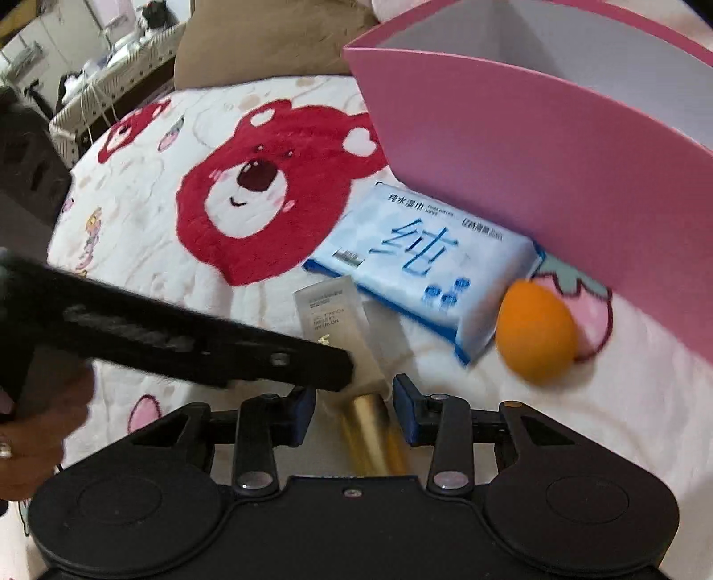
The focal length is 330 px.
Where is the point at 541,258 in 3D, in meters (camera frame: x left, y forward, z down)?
(-0.108, 0.168, -0.030)

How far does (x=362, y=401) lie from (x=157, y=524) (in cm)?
9.6

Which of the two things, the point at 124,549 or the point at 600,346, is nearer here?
the point at 124,549

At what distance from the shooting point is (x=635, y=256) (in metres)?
0.113

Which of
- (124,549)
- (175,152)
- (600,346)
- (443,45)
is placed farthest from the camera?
(175,152)

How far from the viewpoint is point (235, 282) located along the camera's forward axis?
9.09 inches

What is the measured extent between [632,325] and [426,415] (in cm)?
13.6

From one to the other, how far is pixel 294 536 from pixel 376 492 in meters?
0.018

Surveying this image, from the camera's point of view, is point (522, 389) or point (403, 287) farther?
point (403, 287)

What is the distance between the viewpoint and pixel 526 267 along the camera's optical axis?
16.5cm

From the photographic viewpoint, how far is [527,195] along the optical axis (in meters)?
0.144

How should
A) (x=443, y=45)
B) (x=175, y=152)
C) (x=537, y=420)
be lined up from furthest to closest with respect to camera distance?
(x=175, y=152) → (x=443, y=45) → (x=537, y=420)

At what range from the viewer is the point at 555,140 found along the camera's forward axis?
0.103 metres

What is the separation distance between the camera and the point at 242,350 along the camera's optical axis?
3.53 inches

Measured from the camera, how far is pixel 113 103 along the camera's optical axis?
33.47 inches

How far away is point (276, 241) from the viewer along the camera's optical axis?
238 mm

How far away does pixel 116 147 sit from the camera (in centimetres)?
51.4

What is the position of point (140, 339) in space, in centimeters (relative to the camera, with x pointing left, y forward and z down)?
(5.4, 7.2, 0.7)

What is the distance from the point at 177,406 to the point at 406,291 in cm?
16.4

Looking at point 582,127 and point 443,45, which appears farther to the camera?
point 443,45

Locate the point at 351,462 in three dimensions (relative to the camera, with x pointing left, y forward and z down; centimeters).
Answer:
(0.1, 15.2, 7.4)

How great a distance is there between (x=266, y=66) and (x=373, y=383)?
0.471m

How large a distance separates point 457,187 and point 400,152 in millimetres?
42
